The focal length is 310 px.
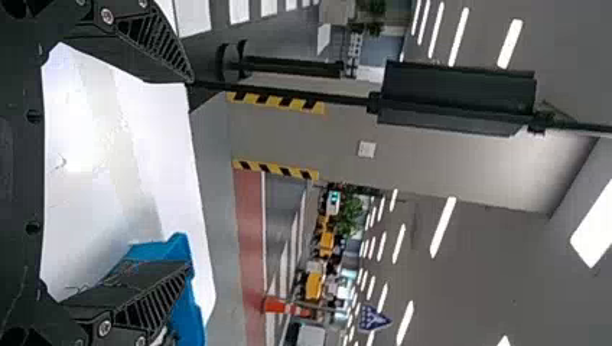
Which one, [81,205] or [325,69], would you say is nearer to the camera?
[81,205]

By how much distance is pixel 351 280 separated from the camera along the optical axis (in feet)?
35.021

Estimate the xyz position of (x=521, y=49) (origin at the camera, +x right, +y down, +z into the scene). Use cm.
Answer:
(233.8, -133.0, 335.7)

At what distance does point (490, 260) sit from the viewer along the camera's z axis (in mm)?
3265

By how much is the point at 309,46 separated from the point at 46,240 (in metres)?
5.742

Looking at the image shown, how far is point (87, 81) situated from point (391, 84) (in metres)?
1.417

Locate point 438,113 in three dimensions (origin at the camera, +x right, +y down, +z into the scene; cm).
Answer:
(65.0, -29.1, 153.8)

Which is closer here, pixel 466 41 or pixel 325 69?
pixel 325 69

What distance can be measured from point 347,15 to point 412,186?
507.0 cm

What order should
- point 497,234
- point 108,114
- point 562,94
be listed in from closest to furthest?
point 108,114 < point 562,94 < point 497,234

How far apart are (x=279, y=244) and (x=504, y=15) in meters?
4.845

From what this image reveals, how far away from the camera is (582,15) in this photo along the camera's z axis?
251.1 cm

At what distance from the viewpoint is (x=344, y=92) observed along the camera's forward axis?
257.5 centimetres

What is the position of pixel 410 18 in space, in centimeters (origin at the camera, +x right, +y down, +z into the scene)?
(368.2, -545.4, 1097.0)

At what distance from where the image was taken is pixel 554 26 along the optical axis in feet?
9.307

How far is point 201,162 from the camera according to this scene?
2286mm

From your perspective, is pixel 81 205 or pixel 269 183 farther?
pixel 269 183

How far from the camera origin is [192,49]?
1941 millimetres

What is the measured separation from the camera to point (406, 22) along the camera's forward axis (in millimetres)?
11132

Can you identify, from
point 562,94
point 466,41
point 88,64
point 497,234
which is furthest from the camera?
point 466,41

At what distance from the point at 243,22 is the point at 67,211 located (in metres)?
2.619

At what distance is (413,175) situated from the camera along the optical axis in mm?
2550

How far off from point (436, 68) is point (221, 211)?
210.0 centimetres
